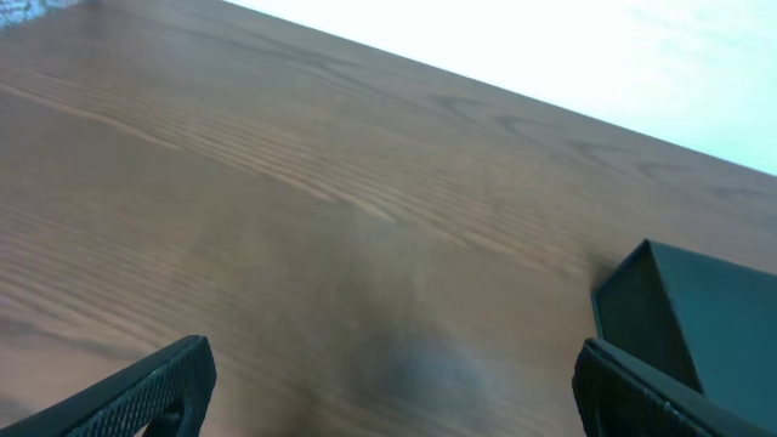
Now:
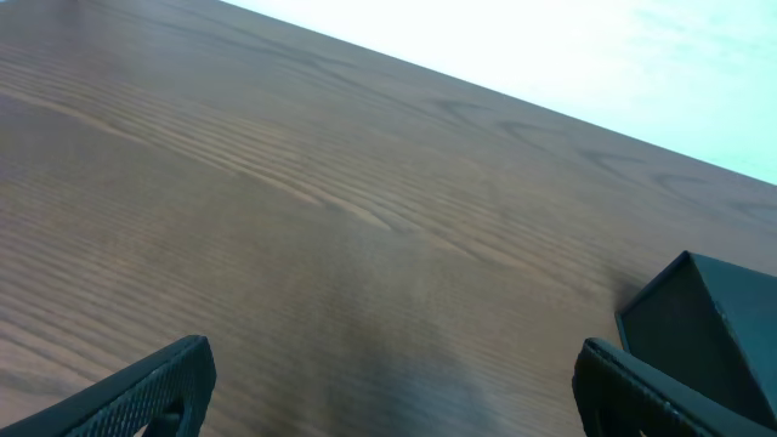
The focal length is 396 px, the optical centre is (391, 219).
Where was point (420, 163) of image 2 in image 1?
[421, 159]
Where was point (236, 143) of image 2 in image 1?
[257, 146]
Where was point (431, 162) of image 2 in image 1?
[431, 158]
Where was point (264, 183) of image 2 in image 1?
[283, 183]
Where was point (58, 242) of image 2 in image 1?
[118, 239]
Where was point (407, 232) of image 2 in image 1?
[409, 224]
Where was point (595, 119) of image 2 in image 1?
[588, 110]
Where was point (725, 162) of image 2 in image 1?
[711, 148]
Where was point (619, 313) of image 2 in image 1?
[594, 292]
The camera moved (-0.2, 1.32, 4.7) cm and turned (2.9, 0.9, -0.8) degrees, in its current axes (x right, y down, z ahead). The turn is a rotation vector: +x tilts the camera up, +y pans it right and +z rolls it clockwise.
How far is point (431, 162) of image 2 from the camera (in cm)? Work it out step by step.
Match in image 1: (431, 158)
Lens distortion: small
Corrected for the turn = (431, 158) rotated by (-2.9, -0.9, 0.8) degrees = (425, 179)
Shift in y = 179 - 162 = 17 px
Pixels from centre = 179 - 219 = -40 px
Depth = (focal length × move down - pixels from centre × move ahead) / shift = (396 × 1.32 - (-40) × 4.7) / 17 = (522.72 - (-188)) / 17 = 710.72 / 17 = 41.8 cm
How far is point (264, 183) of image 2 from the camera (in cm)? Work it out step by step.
Match in image 1: (283, 183)
Lens distortion: small
Corrected for the turn = (283, 183) rotated by (-2.9, -0.9, 0.8) degrees = (277, 201)
Shift in y = 201 - 183 = 18 px
Pixels from centre = 201 - 219 = -18 px
Depth = (focal length × move down - pixels from centre × move ahead) / shift = (396 × 1.32 - (-18) × 4.7) / 18 = (522.72 - (-84.6)) / 18 = 607.32 / 18 = 33.7 cm
